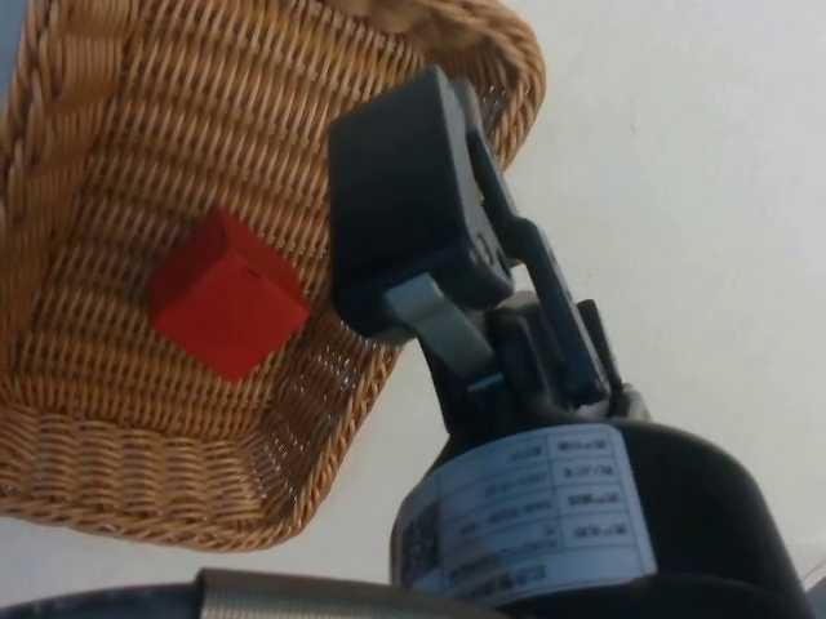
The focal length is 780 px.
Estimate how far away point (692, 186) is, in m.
0.457
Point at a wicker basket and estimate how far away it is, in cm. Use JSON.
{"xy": [141, 485], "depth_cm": 40.7}
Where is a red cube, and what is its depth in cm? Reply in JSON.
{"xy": [227, 295], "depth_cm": 34.3}
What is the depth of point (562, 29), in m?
0.387
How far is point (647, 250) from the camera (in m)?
0.471
